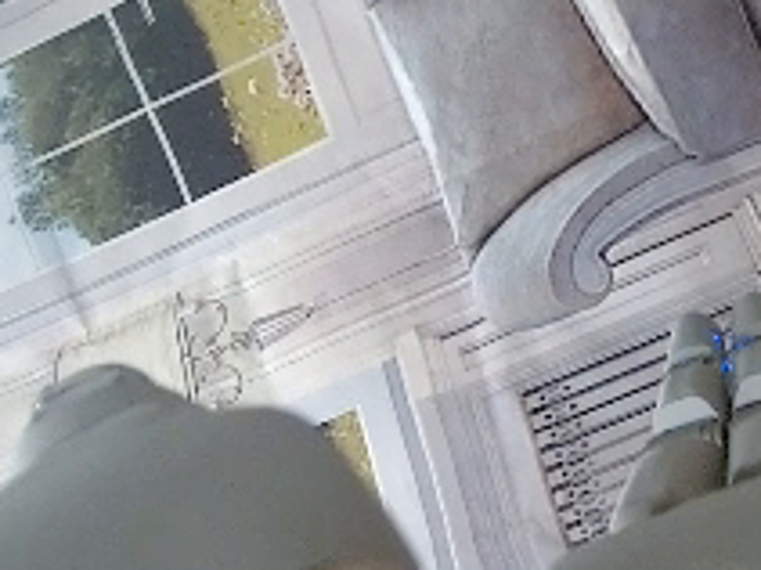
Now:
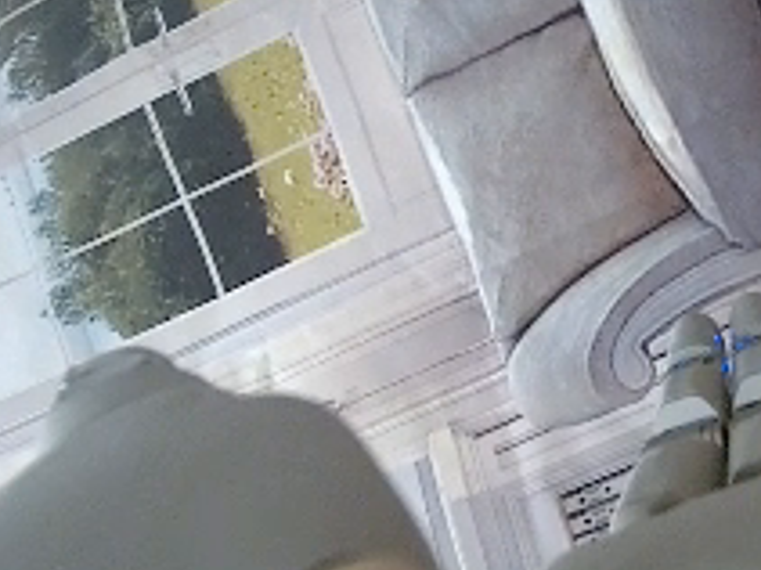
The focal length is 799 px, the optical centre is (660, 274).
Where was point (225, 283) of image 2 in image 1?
[192, 191]
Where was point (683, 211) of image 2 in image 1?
[640, 124]
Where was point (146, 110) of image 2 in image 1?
[106, 16]
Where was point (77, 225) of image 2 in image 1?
[41, 132]
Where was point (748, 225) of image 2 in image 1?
[703, 138]
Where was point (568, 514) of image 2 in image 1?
[529, 410]
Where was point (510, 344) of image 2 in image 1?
[473, 251]
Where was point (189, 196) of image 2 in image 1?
[152, 105]
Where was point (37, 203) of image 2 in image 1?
[0, 110]
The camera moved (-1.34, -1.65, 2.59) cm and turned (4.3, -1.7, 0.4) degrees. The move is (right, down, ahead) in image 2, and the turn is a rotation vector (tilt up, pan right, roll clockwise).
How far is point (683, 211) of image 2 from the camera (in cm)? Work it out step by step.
Match in image 1: (640, 124)
Lens distortion: small, but non-square pixels can throw off triangulation
Depth by eye ~ 56.8 cm
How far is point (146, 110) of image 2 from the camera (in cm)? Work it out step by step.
Match in image 1: (106, 16)
Lens distortion: small, but non-square pixels can throw off triangulation
Depth by eye ~ 61.2 cm
